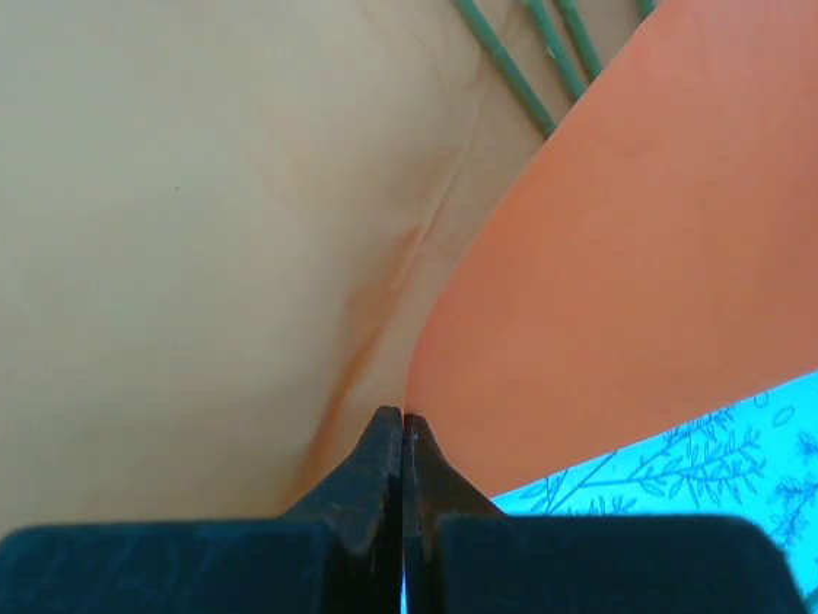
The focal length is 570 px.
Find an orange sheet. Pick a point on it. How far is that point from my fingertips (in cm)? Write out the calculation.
Where the fingertips would meet: pixel (401, 423), depth ~ 14.9 cm
Orange sheet: pixel (670, 266), depth ~ 18.5 cm
Ahead = object depth - fingertip depth = 18.5 - 14.9 = 3.6 cm
Right of the fingertips ~ 8.8 cm
Down from the fingertips ~ -4.6 cm
Total distance = sqrt(ahead**2 + right**2 + down**2) = sqrt(3.6**2 + 8.8**2 + (-4.6)**2) = 10.6 cm
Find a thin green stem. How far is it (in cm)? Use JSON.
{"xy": [569, 76], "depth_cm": 19.5}
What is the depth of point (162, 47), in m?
0.166
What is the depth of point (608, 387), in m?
0.182
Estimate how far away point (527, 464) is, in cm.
17.6
